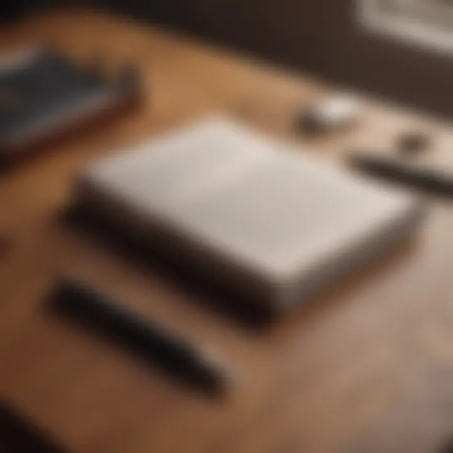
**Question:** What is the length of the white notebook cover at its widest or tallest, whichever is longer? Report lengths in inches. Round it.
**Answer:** Probably 9 inches.

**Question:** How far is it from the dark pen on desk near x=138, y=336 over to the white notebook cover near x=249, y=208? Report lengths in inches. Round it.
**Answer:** Roughly 5 inches.

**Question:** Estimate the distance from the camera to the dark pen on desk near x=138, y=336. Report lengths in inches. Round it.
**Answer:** 40 inches from the camera.

